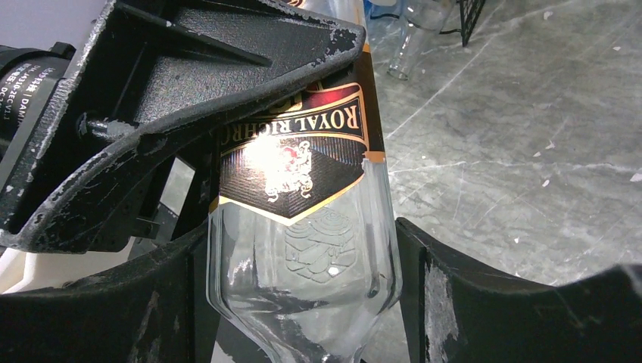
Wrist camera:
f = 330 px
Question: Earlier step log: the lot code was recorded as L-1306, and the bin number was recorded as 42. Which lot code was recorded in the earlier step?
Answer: Lot code L-1306.

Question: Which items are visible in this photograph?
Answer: A labelled clear bottle, a worn black gripper, other clear glass at the top, and a grey surface are visible.

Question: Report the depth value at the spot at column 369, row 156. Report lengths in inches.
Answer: About 4.5 inches

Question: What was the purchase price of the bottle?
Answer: The price of the bottle cannot be determined from the photograph.

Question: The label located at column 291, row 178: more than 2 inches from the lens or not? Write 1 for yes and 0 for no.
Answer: 1

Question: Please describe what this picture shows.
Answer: A clear glass bottle with a black, red and gold label is held upside down by a black gripper above a grey, marked surface.

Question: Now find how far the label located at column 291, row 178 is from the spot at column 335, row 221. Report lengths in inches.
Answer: About 0.8 inches

